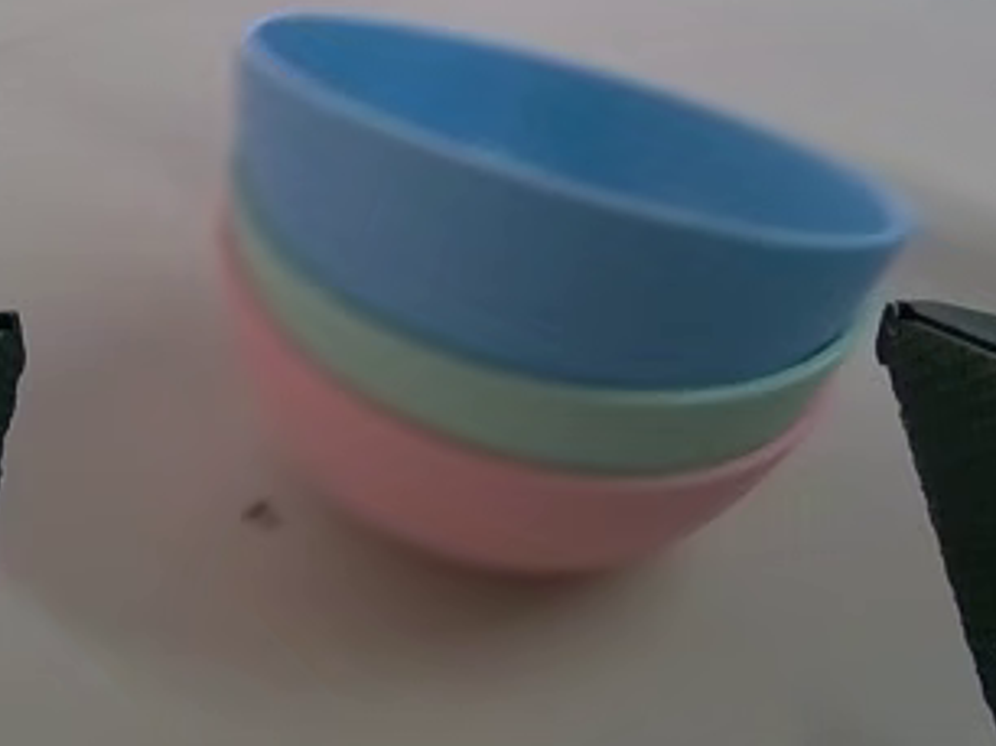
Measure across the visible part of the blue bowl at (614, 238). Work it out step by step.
Actual size ≈ 11.4 cm
Endpoints: (240, 124), (853, 312)
Size in pixels = √((853 - 240)² + (312 - 124)²) = 641 px
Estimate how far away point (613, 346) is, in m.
0.208
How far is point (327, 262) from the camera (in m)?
0.225
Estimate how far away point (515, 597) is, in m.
0.260
